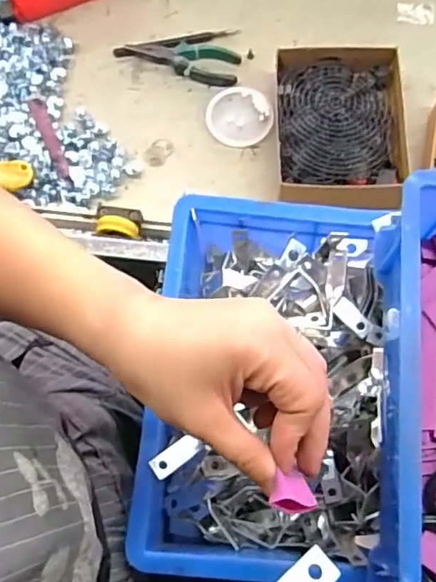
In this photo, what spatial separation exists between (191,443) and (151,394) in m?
0.17

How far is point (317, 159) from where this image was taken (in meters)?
0.71

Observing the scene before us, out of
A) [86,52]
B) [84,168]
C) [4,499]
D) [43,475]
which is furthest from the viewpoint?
[86,52]

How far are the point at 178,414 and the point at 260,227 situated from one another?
0.873 ft

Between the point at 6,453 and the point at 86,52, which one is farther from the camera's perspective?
the point at 86,52

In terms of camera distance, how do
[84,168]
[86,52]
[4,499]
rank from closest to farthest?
[4,499] → [84,168] → [86,52]

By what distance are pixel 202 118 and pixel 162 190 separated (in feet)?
0.39

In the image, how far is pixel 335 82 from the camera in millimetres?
745

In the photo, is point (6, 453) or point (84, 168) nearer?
point (6, 453)

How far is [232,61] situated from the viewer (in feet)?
2.64

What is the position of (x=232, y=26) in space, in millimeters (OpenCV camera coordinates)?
(24, -373, 821)

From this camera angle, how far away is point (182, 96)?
2.603 ft

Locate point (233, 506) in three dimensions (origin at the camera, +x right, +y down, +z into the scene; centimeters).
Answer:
(1.3, 17.7, 43.4)

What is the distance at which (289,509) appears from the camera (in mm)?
231

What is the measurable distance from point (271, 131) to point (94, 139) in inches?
9.29

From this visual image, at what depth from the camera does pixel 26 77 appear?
799 mm

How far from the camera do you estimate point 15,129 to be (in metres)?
0.76

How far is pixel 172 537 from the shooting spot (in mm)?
439

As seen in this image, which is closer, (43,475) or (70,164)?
(43,475)

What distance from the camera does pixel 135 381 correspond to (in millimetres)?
262

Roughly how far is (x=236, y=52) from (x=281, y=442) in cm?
68.8

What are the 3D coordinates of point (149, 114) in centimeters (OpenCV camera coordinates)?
(-9.2, -23.7, 78.5)

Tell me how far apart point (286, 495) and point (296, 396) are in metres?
0.04
